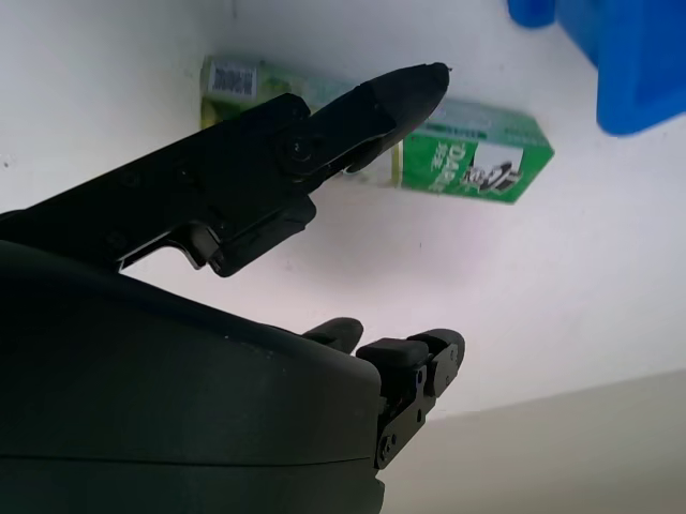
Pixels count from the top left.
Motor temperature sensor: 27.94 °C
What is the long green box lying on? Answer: The long green box is lying on a flat white surface.
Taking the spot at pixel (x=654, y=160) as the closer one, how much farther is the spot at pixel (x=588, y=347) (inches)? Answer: 7.3 in behind.
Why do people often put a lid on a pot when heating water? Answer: A lid traps heat and steam, so the water boils faster and uses less energy.
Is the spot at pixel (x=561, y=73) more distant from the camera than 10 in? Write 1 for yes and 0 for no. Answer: 0
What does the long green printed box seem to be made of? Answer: Thin cardboard
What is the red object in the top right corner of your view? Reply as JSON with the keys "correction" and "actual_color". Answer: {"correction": "The object in the top right corner is not red.", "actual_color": "blue"}
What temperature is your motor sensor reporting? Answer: My motor temperature sensor is reporting 27.94 °C.
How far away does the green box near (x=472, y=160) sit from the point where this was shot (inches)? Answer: About 6.9 in.
